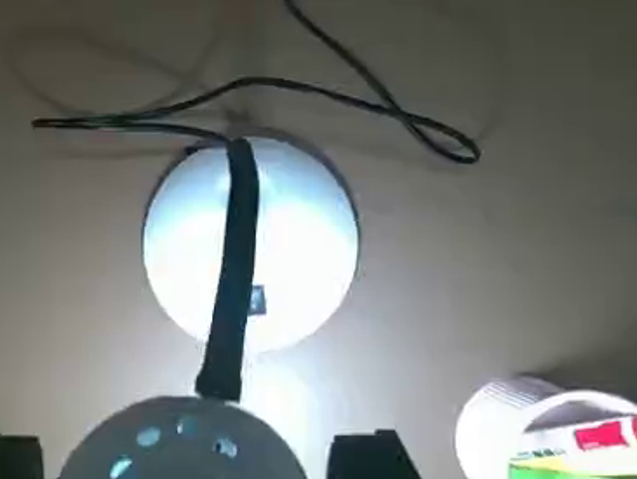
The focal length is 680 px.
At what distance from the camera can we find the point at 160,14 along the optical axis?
1.490 ft

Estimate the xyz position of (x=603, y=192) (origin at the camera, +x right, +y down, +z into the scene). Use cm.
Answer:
(18.2, -3.1, 45.9)

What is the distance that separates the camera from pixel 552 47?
0.47 metres

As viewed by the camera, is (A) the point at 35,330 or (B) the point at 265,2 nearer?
(A) the point at 35,330

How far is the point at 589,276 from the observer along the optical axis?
45.3 centimetres

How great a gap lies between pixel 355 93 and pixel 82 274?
0.719ft

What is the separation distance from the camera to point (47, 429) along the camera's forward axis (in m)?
0.42

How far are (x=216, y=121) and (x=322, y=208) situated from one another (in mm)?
96

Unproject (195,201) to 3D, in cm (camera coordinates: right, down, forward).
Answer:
(-7.8, -2.4, 41.9)

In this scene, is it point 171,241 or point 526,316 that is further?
point 526,316

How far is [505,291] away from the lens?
0.45 metres

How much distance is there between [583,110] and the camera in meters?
0.46

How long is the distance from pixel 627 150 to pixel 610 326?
0.375 feet

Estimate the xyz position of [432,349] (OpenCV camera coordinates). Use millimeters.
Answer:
(71, 70, 443)

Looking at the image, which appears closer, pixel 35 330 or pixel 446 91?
pixel 35 330

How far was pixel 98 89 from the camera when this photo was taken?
1.467 feet

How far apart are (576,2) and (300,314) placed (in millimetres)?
278

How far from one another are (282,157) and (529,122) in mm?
165

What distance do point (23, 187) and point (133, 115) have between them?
3.53 inches

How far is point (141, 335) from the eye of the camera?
1.422 ft

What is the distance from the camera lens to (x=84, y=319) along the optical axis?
0.43 metres
